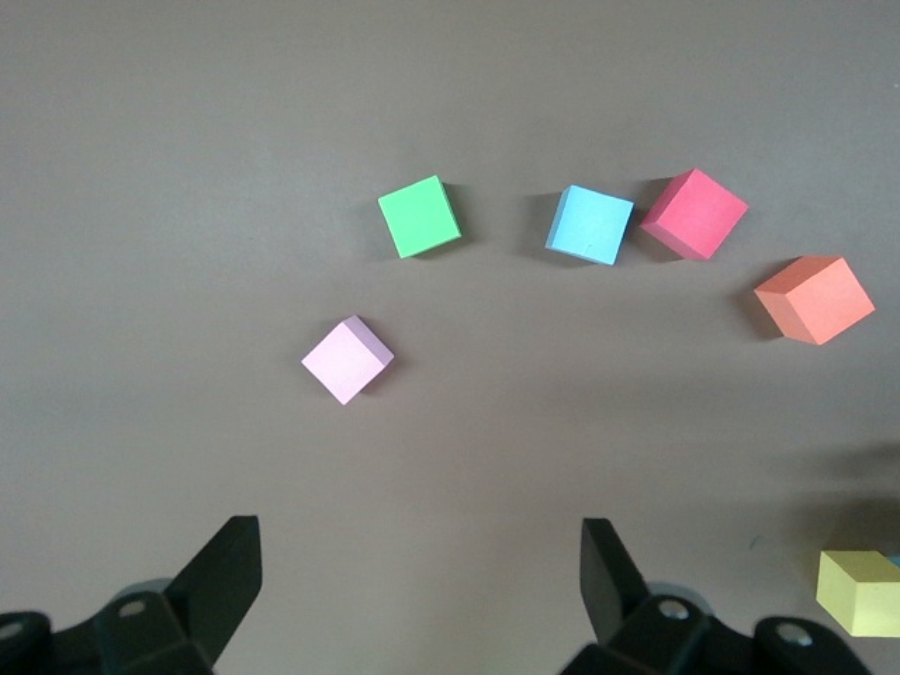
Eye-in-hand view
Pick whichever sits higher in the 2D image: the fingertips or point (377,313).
point (377,313)
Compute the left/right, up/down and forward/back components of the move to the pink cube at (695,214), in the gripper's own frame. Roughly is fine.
right: 23 cm; up: 15 cm; forward: 35 cm
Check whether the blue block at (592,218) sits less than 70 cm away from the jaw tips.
yes
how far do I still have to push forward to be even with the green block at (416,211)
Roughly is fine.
36 cm
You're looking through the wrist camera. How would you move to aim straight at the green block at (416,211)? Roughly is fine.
left: 3 cm; up: 15 cm
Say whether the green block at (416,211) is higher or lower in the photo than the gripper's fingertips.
higher
